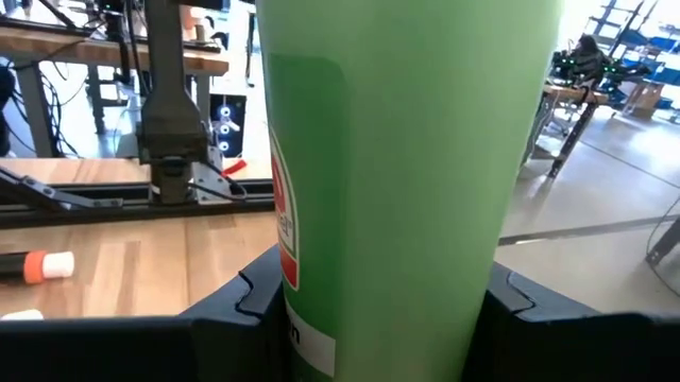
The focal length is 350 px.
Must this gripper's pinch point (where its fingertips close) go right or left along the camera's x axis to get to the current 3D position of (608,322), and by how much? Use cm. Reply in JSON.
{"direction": "right", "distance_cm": 2.2}

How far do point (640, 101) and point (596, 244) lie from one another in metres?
3.825

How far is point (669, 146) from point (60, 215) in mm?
6253

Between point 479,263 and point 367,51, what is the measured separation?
42 millimetres

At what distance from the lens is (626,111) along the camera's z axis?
4.923 meters

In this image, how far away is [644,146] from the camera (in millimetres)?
4333

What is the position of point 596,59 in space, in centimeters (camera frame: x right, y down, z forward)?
(216.7, -107.2, 286.0)

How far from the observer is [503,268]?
7.7cm

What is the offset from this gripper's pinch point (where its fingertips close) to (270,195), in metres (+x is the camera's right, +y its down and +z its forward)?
(-0.123, -0.005, 0.467)

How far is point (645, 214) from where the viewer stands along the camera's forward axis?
2.851m

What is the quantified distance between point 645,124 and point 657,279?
4517mm

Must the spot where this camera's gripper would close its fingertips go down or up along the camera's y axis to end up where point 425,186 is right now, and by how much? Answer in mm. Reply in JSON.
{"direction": "up", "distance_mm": 19}

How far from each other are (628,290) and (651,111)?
4.211 m

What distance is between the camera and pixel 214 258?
1.494 ft

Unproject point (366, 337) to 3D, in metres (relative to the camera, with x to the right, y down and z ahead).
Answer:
(0.005, 0.027, 0.062)

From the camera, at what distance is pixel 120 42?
4.146 ft

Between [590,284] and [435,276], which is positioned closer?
[435,276]

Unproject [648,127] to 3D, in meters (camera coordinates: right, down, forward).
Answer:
(4.754, -0.916, 5.224)

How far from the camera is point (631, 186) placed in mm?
3336

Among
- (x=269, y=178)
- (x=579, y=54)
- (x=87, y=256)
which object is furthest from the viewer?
(x=579, y=54)

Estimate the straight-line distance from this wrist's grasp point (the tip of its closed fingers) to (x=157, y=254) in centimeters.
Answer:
41.7

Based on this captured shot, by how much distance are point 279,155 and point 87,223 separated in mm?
524

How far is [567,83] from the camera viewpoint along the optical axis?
284.7 cm

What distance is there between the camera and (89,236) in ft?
1.463

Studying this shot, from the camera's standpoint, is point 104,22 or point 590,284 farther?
point 590,284

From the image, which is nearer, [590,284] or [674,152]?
[590,284]

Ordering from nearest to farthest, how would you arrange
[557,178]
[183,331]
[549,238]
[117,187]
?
[183,331], [117,187], [549,238], [557,178]
